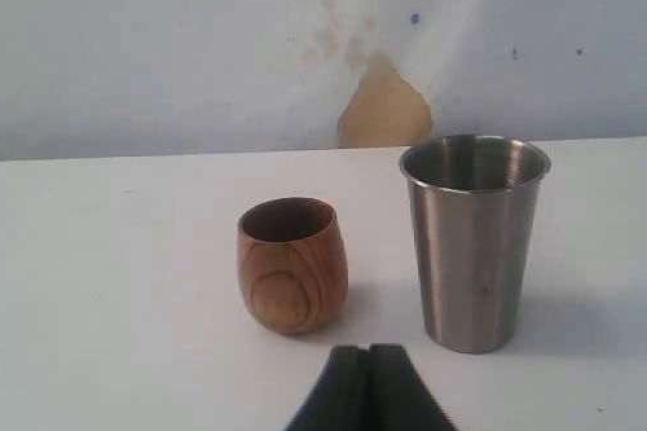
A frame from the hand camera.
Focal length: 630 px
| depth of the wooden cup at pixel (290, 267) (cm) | 38.2 |
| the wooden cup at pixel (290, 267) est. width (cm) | 6.9 |
